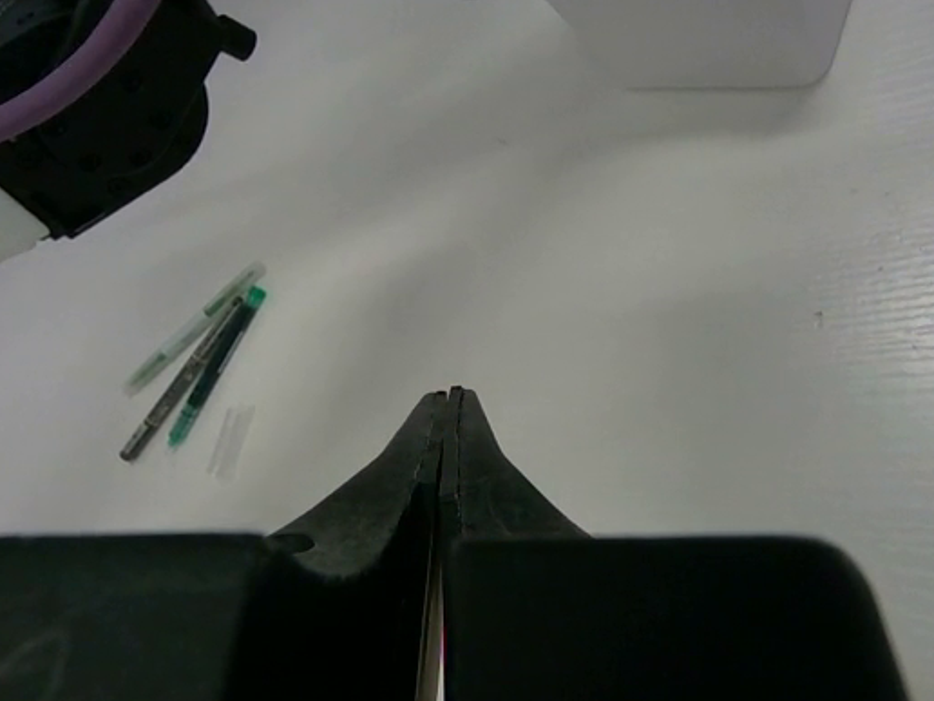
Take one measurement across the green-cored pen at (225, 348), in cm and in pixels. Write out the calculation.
True span ~ 11.7 cm
Opposite edges: (170, 446), (259, 288)
Span in pixels = sqrt((259 - 170)**2 + (446 - 288)**2) = 181 px
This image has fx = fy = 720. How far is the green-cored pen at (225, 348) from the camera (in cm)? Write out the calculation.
Depth = focal length * true span / span in pixels = 720 * 11.7 / 181 = 46.5 cm
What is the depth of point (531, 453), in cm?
29.8
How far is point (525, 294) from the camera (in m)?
0.324
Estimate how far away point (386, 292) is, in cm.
37.8
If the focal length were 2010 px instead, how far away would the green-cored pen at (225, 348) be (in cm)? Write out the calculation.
Depth = focal length * true span / span in pixels = 2010 * 11.7 / 181 = 129.9 cm
